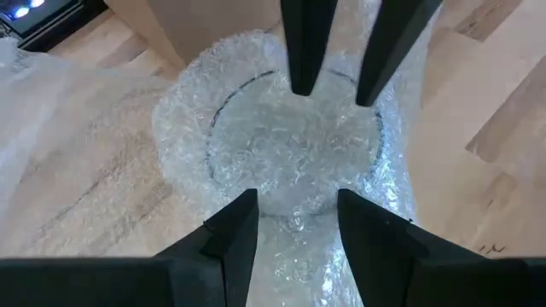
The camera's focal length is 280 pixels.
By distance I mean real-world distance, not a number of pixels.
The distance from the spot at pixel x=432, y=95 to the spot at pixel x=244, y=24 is 196 millimetres.
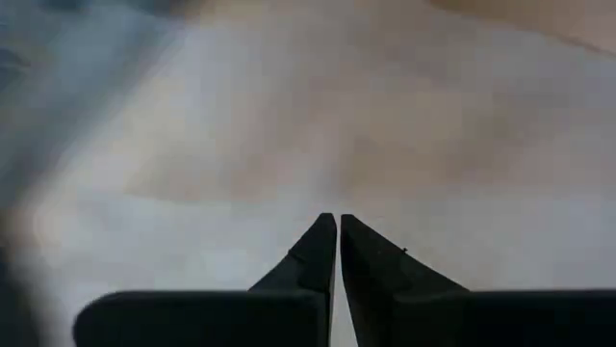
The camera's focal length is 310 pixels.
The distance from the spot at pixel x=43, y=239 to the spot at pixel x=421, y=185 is 403 millimetres.
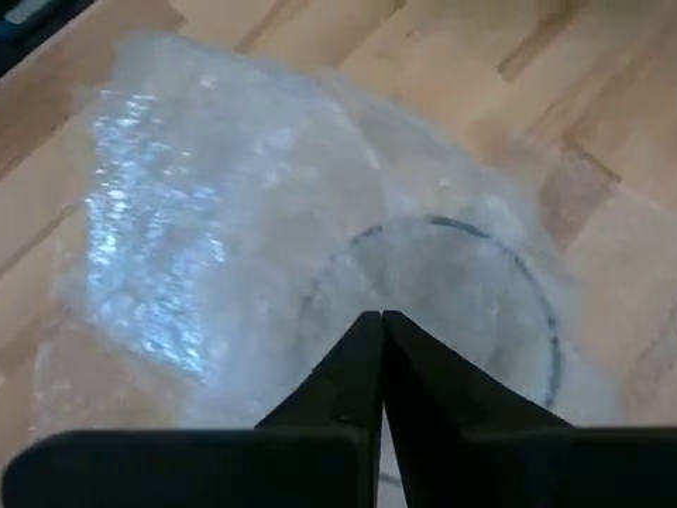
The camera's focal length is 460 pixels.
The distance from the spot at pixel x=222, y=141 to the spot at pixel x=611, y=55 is 253 millimetres.
